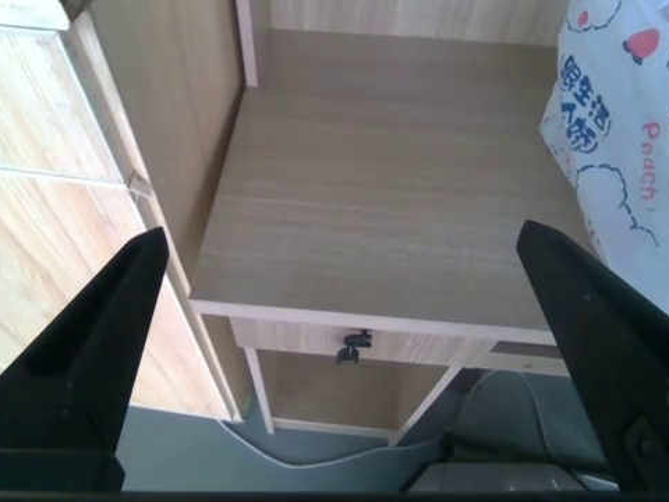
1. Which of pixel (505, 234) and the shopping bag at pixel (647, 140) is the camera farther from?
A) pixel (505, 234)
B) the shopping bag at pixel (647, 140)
A) pixel (505, 234)
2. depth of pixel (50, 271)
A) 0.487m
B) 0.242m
A) 0.487m
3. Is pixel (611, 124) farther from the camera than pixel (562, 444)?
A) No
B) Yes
A) No
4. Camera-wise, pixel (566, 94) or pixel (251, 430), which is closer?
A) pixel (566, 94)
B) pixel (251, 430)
A) pixel (566, 94)
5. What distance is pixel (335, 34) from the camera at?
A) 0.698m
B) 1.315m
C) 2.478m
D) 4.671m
A) 0.698m
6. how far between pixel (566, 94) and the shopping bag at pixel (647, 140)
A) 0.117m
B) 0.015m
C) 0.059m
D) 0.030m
A) 0.117m
